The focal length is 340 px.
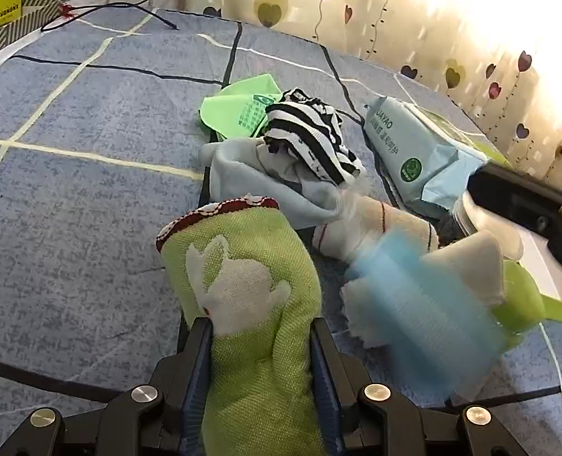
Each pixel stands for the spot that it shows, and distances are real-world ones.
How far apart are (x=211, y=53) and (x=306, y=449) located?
445 mm

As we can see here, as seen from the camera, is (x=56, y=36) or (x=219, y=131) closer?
(x=219, y=131)

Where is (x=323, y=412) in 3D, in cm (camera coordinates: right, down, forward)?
(1.3, 5.1, 8.6)

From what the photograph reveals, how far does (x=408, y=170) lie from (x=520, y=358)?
0.198 meters

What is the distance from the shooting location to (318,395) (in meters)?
0.094

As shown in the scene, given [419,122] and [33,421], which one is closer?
[33,421]

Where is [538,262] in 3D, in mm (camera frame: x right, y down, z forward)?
(330, 40, 346)

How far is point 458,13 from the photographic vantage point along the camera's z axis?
59.7 cm

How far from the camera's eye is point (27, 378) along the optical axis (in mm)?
113

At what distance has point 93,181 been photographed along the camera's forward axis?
20.3cm

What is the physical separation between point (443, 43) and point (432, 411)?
0.833m

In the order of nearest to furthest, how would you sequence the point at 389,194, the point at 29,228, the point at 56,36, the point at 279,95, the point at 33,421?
the point at 33,421, the point at 29,228, the point at 279,95, the point at 389,194, the point at 56,36

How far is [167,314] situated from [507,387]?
0.248 meters

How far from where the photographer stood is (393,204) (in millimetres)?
296

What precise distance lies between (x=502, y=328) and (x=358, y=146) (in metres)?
0.226

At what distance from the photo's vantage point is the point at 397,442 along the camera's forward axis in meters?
0.060

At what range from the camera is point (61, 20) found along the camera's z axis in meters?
0.407

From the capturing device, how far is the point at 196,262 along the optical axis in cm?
12.0

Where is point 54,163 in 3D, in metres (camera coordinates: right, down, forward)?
(-0.158, -0.048, 0.202)

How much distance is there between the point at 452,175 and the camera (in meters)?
0.267

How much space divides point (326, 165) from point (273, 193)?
1.40 inches

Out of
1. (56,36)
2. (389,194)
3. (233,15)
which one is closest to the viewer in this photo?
(389,194)

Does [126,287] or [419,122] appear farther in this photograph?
[419,122]
